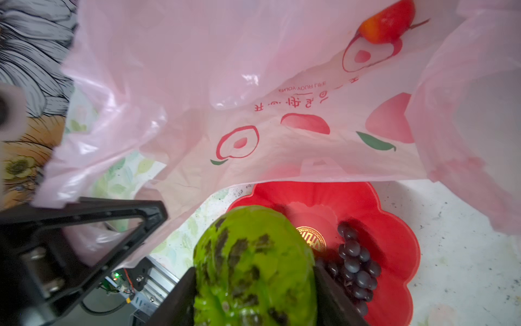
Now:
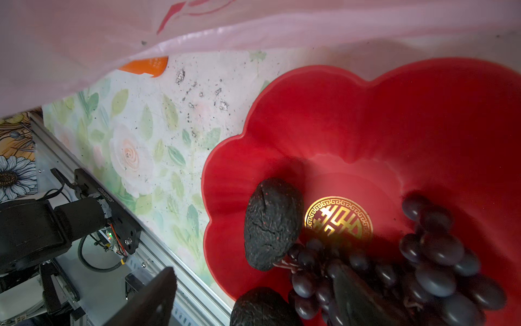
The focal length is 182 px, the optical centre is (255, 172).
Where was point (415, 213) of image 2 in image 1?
[342, 232]
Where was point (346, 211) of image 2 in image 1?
[310, 235]
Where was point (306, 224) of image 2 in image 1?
hidden
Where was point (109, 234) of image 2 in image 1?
[116, 275]
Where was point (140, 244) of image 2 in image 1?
[149, 281]
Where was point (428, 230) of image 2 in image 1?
[347, 240]
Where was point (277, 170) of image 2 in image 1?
hidden
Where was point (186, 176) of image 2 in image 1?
[200, 218]
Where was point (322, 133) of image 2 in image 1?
[294, 191]
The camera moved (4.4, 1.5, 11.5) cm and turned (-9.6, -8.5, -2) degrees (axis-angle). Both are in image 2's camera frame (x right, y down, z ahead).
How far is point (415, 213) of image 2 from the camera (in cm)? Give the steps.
Match in image 1: (342, 232)
Lens distortion: small
Corrected for the turn = (342, 232) rotated by (9.6, 8.5, 2) degrees = (371, 207)
Disparity in x = 371 - 415 = -44 px
Pixels from centre = 371 - 255 = 116 px
Depth = (focal length * move right - pixels from centre * move ahead) / disparity = (182 * 4.4 - 116 * 11.5) / (-44) = (800.8 - 1334) / (-44) = -533.2 / (-44) = 12.1 cm
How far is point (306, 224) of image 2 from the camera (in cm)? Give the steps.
Match in image 1: hidden, so can't triangulate
Depth: about 18.8 cm
